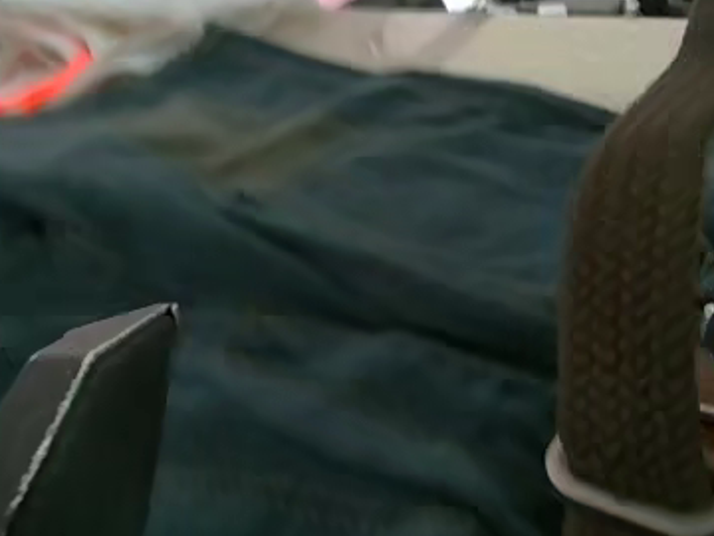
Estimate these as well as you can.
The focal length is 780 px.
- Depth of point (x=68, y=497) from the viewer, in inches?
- 3 in
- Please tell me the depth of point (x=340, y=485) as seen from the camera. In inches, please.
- 8 in
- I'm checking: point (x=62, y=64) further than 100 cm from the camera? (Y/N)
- N
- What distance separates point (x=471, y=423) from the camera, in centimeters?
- 21 cm
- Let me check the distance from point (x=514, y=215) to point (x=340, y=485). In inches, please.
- 6 in
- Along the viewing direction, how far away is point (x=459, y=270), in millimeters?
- 278 mm
